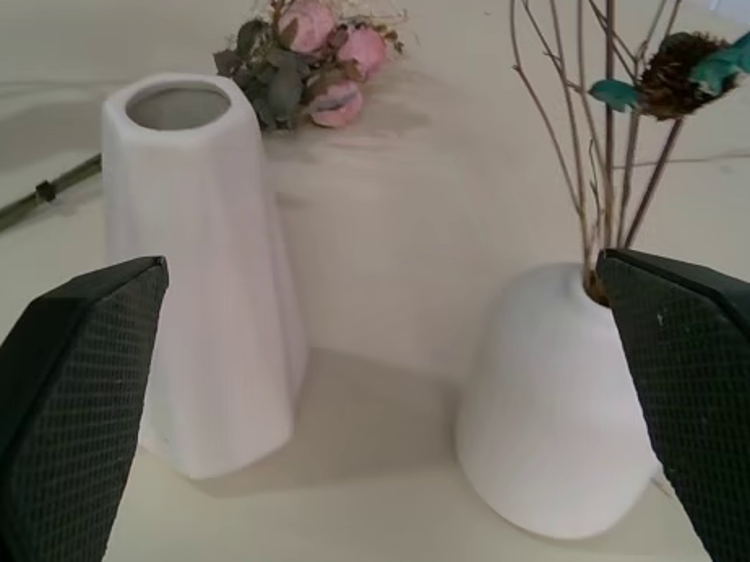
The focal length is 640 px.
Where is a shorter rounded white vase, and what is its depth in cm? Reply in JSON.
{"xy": [557, 453], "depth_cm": 22.4}
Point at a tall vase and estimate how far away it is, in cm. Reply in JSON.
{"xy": [189, 200], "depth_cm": 19.4}
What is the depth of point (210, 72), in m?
0.530
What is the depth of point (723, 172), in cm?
45.9
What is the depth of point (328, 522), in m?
0.241
